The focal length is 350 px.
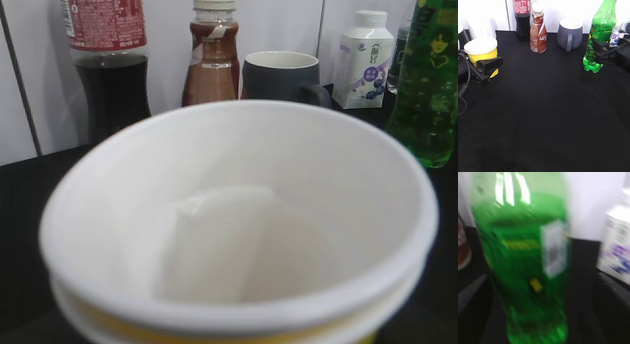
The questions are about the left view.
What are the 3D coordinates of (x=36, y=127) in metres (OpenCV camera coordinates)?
(-0.176, -0.030, 0.325)

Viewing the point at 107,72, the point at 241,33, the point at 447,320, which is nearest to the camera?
the point at 447,320

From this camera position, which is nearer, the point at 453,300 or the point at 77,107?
the point at 453,300

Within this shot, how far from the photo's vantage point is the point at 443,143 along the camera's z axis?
1.009ft

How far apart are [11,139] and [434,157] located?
37.6cm

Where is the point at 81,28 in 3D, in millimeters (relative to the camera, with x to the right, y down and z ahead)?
(-106, -94, 255)

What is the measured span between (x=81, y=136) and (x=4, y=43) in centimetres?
10.2

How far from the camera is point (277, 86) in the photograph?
34.0cm

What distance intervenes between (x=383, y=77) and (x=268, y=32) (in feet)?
0.502

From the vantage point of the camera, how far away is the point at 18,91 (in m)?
0.305

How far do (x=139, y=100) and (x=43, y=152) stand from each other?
0.382 ft

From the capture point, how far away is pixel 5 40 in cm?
28.5

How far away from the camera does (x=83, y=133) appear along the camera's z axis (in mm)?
350

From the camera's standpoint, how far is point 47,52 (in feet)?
0.997

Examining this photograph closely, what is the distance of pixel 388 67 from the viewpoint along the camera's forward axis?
439mm

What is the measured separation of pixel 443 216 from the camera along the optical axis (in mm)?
258

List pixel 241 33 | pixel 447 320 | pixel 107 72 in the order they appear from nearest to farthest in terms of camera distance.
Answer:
pixel 447 320 < pixel 107 72 < pixel 241 33

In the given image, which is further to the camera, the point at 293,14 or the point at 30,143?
the point at 293,14

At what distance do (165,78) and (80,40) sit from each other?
0.425 feet

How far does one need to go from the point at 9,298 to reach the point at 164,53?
0.859 ft

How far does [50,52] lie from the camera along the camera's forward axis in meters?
0.305

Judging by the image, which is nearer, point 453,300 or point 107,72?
point 453,300

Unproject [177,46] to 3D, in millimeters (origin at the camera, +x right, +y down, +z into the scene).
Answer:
(-54, -120, 374)
